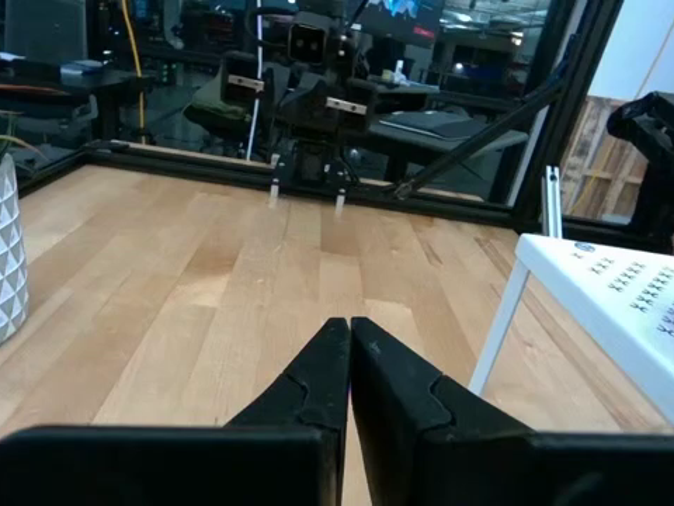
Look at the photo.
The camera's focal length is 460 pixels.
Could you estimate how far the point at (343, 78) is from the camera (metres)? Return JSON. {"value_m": 0.54}
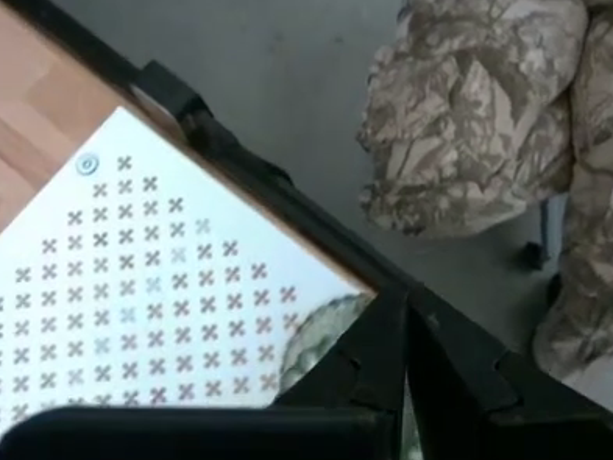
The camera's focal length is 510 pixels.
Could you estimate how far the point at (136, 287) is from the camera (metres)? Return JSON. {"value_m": 0.23}
